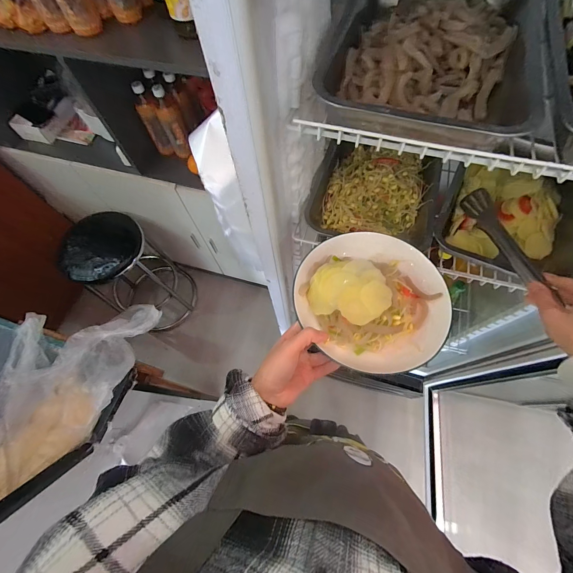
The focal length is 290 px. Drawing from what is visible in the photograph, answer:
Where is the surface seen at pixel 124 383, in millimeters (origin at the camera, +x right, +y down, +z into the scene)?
(-344, 206, 618)

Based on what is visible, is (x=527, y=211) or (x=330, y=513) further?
(x=527, y=211)

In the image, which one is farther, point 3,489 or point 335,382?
point 335,382

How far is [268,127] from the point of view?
32.7 centimetres

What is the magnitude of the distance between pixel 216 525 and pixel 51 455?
1.690ft

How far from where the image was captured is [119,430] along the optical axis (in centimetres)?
64.7

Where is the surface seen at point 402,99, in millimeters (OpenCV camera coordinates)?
(125, -202, 315)

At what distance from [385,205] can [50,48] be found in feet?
2.818

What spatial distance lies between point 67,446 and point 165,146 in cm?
88.1

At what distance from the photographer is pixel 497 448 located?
118.1 cm

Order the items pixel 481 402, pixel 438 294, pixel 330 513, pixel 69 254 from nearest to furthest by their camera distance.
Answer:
pixel 330 513 → pixel 438 294 → pixel 69 254 → pixel 481 402

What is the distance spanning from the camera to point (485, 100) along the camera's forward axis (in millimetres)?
329

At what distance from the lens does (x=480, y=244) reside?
49.9cm

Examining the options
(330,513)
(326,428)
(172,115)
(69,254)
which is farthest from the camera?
(69,254)

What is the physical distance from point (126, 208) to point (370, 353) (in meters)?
1.302

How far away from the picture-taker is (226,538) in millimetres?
206

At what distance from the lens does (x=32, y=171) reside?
1.113 meters

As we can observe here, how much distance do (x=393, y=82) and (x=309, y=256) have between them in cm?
22.1

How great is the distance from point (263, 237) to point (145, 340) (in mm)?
1164

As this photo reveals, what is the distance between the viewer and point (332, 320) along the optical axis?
1.269 feet

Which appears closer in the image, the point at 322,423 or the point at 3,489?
the point at 322,423

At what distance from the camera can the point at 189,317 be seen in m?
1.535

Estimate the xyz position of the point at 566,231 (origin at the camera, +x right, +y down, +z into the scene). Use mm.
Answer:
(469, -93, 489)
